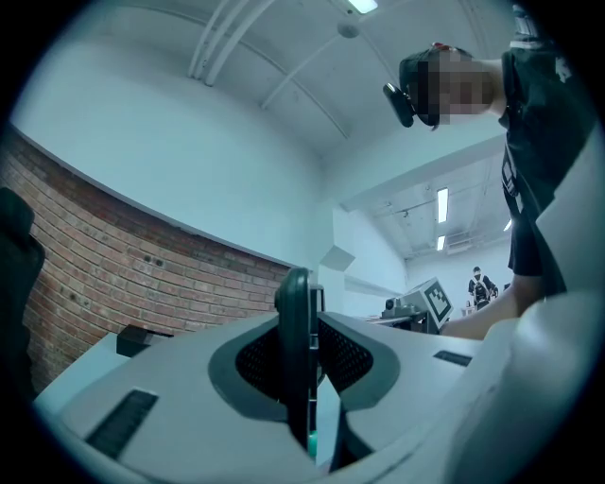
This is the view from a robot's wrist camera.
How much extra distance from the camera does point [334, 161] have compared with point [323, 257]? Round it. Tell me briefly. That's about 0.6 m.
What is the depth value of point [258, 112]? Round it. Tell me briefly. About 1.2 m.
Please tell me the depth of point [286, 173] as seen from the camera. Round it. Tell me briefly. I'd say 1.3 m.
